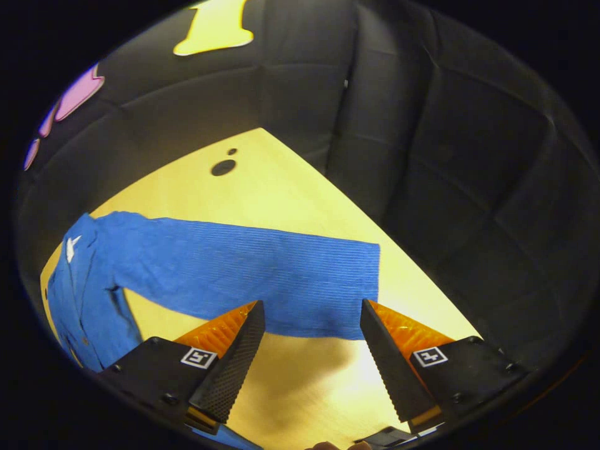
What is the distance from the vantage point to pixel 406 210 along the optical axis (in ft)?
1.946

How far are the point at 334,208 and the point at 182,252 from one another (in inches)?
8.87

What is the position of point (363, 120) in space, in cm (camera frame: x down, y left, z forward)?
(-35.1, -18.1, 49.3)

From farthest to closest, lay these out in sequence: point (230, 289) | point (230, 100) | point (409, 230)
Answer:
point (409, 230)
point (230, 100)
point (230, 289)

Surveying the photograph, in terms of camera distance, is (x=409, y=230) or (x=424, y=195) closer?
(x=424, y=195)

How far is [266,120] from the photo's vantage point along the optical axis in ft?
1.509

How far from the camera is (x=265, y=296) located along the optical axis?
0.200 m

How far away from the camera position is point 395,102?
15.35 inches

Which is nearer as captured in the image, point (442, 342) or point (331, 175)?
point (442, 342)

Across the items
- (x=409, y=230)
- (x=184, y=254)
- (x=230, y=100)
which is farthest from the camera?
(x=409, y=230)

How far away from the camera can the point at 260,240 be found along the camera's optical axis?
0.247 meters

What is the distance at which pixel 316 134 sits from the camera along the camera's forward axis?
0.583 meters

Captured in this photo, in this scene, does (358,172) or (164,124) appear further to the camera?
(358,172)

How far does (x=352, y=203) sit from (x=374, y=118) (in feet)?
1.262

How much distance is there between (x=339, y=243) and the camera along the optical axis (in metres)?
0.237

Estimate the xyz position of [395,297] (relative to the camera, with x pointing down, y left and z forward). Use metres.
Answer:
(0.091, -0.106, 0.190)

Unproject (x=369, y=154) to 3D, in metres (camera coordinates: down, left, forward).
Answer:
(-0.252, -0.215, 0.565)

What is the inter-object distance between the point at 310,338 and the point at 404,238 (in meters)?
0.625

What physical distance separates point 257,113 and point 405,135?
40.4 centimetres

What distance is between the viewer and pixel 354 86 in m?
0.417

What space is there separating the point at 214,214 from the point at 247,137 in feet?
0.914

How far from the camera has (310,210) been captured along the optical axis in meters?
0.278

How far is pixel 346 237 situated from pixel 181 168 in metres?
0.385
